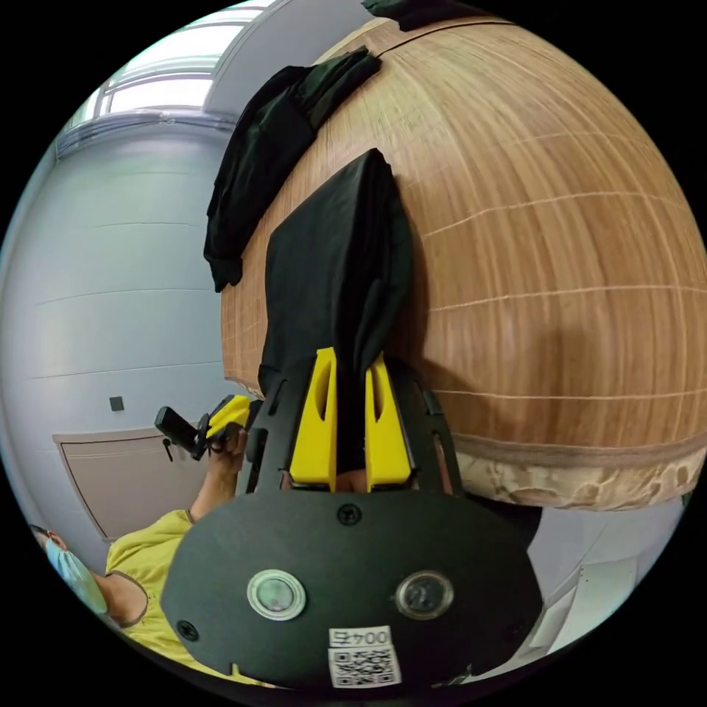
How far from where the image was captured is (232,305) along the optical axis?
726mm

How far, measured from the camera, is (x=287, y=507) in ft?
0.149

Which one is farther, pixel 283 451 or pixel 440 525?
pixel 283 451

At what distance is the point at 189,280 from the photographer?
1.093m

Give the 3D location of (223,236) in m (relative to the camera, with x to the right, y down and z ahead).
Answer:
(-0.444, -0.424, 0.543)

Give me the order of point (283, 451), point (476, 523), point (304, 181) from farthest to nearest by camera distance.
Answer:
point (304, 181) > point (283, 451) > point (476, 523)

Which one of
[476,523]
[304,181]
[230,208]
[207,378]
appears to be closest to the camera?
[476,523]

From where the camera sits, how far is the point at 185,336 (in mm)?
1107

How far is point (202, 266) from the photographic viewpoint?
3.754ft

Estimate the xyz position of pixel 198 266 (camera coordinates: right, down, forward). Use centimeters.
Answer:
(-110.0, -66.0, 112.3)

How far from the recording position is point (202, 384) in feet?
3.956

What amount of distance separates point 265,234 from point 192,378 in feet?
3.928

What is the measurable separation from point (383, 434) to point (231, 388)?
5.208ft

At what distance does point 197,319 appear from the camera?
1.163 metres

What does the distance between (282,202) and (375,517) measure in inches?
22.75

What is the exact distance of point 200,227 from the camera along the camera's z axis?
1.076 meters

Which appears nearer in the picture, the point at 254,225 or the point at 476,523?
the point at 476,523

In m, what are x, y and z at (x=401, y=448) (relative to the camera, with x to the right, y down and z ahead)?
(0.017, 0.031, 0.068)

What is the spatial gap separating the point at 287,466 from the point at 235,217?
2.380ft

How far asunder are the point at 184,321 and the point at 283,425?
1.543 m

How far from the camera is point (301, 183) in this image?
1.089ft

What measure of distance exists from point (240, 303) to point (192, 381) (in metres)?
0.937
